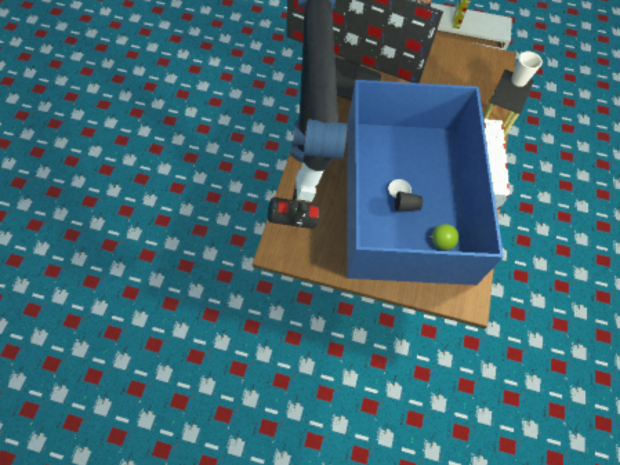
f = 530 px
> Of the can at pixel (289, 211) and the cup at pixel (525, 68), which one is farther from the camera? Answer in a sentence.
That would be the cup.
> What distance is the point at (438, 146) from the camera at? Tell me briefly.
About 1.86 metres from the camera.
> In three-dimensional space, how far apart are the can at pixel (289, 211) and the cup at pixel (525, 68)? Tell me briefly.
Looks like 0.90 metres.
> What's the depth to the monitor at pixel (369, 31)? Answer in a sentence.
It's roughly 1.73 metres from the lens.
> Depth of the point at (383, 28) from the viewer? Answer in a sentence.
The point at (383, 28) sits about 1.69 metres away.
> Checking: how far is the point at (438, 146) from the monitor at pixel (369, 31)? Tell me briefly.
Straight line: 0.46 metres.
> the depth at the point at (511, 243)? Tell me briefly.
Roughly 2.65 metres.
> Find the distance between the point at (312, 155) and the camera. Tell me briefly.
About 1.15 metres from the camera.
